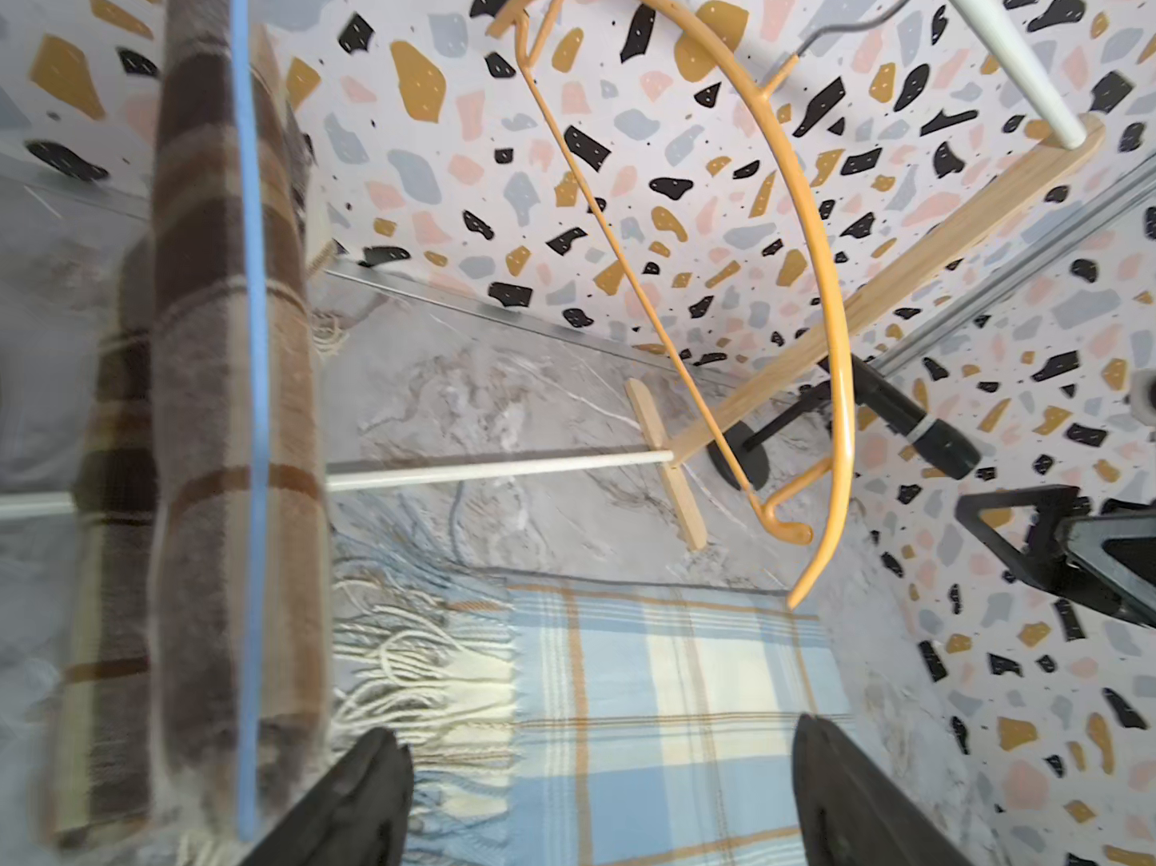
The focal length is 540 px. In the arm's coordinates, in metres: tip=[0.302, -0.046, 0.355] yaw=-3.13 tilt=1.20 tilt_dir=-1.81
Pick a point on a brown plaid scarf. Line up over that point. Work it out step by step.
Brown plaid scarf: at (193, 377)
Going straight down, the gripper lands at: (303, 848)
Error right in the image ≈ -0.105 m
Error up in the image ≈ 0.112 m
Image right, in the arm's axes = (cos(yaw), sin(yaw)) = (cos(-3.13), sin(-3.13)) = (-1.000, -0.012)
Image up, in the arm's axes = (-sin(yaw), cos(yaw)) = (0.012, -1.000)
Move = error right × image right + error up × image up = -0.105 × (-1.000, -0.012) + 0.112 × (0.012, -1.000) = (0.106, -0.111) m
New position = tip + move = (0.302, -0.046) + (0.106, -0.111) = (0.408, -0.157) m
Distance to move = √(0.106² + (-0.111)²) = 0.153 m
Lined up already (within 0.02 m)? 0.153 ≥ 0.02, so no
